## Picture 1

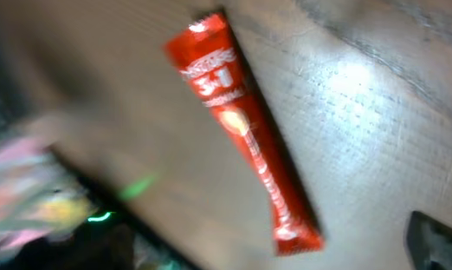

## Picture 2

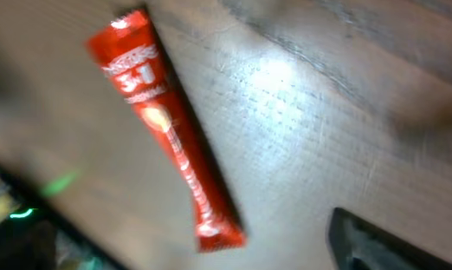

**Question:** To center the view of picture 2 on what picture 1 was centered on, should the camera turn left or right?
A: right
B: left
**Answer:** B

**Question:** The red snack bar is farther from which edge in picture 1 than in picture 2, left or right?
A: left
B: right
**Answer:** A

